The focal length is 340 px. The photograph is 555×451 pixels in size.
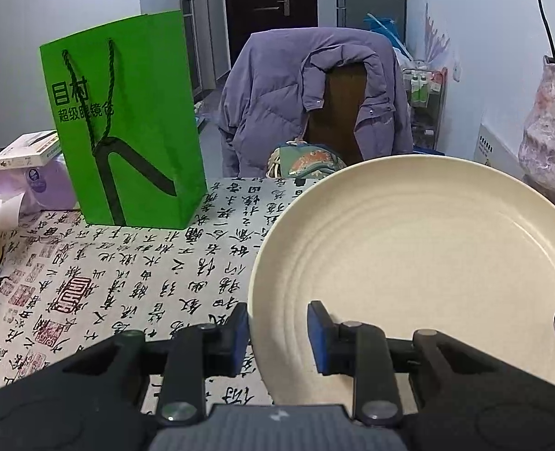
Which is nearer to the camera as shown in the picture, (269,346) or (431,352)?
(431,352)

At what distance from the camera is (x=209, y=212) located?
481mm

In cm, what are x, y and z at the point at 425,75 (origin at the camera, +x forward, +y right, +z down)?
(162.2, 80.4, -81.4)

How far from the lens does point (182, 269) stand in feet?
1.28

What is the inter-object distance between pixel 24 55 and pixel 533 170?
364.3 centimetres

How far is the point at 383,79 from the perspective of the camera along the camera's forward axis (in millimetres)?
886

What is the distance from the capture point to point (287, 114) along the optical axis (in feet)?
3.32

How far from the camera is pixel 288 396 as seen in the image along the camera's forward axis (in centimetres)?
13.1

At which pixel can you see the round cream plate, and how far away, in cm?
(430,270), 18.7 cm

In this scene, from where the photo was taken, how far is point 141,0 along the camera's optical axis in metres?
2.08

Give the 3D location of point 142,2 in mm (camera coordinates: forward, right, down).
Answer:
(2107, -1045, -1728)

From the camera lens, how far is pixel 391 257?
0.19 metres

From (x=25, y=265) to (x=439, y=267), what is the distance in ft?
1.68

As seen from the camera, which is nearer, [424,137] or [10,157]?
[10,157]

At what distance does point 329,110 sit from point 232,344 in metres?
1.00

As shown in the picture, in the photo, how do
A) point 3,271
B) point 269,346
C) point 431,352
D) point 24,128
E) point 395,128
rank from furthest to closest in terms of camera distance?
point 24,128 → point 395,128 → point 3,271 → point 269,346 → point 431,352

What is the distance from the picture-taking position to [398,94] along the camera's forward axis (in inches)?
38.23

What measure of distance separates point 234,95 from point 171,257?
0.76 m
